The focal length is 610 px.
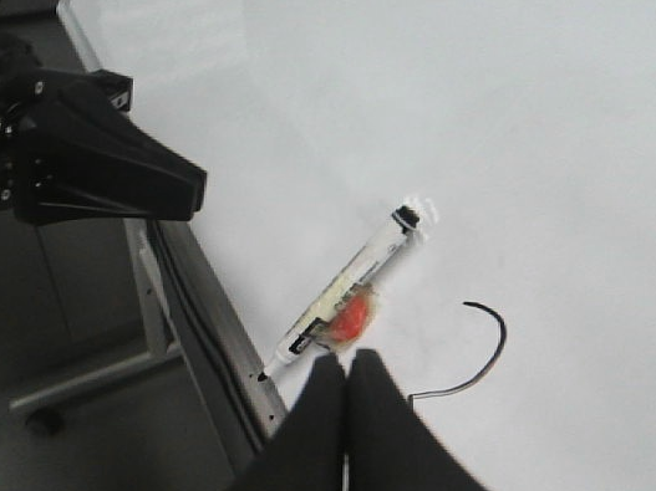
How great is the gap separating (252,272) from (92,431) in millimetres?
1132

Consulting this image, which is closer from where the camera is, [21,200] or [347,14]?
[21,200]

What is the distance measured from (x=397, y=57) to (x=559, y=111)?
0.121 meters

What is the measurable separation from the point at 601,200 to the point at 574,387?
0.088m

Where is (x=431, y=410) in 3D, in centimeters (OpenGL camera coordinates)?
(5.3, -8.5, -31.4)

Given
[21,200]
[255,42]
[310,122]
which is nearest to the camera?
[21,200]

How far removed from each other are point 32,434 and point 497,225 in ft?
4.453

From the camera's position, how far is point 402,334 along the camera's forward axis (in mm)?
336

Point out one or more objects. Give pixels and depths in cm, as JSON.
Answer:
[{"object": "pen", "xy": [359, 285], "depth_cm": 33.6}]

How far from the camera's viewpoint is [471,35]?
35.6cm

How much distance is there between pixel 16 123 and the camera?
24.2 cm

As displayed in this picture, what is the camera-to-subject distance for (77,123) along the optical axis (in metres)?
0.250

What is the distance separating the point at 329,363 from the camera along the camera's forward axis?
0.106 m

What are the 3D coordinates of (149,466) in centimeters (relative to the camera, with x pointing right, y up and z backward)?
(-37.6, -46.9, -132.5)

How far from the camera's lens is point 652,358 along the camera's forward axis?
25.5 centimetres

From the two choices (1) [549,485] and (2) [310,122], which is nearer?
(1) [549,485]

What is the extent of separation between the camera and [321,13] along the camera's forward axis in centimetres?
44.8

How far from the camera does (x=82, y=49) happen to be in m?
0.686
